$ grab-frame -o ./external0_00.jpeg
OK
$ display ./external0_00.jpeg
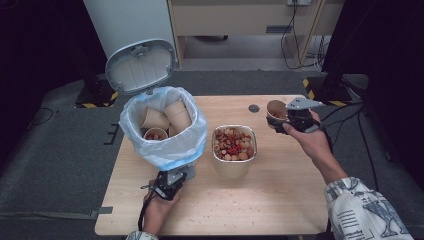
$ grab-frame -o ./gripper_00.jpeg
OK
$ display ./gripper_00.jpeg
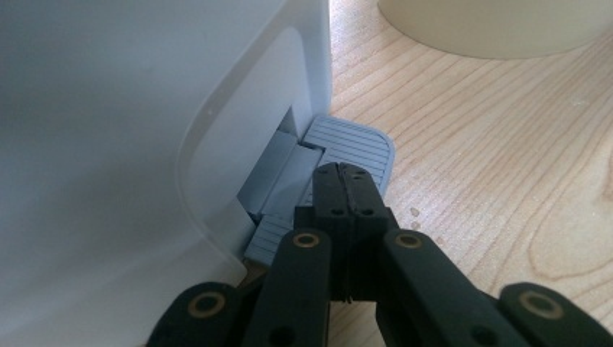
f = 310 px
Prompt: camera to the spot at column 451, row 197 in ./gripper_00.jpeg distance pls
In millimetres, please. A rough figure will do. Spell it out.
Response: One hundred twenty-three millimetres.

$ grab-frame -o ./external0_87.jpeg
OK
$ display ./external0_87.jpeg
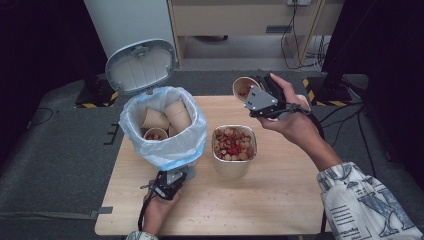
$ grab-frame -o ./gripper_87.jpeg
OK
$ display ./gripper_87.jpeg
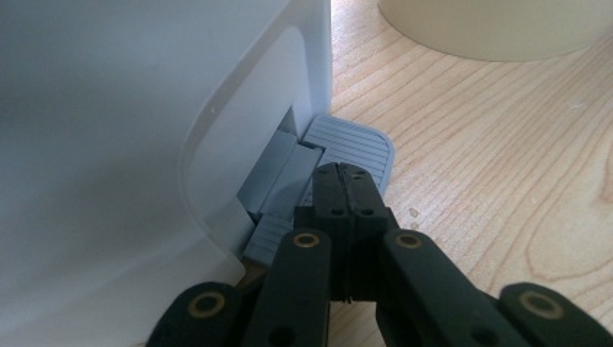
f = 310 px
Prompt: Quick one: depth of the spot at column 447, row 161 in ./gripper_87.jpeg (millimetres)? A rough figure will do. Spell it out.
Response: One hundred thirty-three millimetres.

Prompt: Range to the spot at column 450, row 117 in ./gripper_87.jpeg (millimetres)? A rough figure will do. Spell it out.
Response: One hundred forty-four millimetres.

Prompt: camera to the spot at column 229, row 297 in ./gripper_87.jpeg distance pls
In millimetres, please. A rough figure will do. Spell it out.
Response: Fifty-eight millimetres.

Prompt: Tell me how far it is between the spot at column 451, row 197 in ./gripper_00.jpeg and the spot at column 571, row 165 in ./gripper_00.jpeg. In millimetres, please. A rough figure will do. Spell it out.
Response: Fifty millimetres.

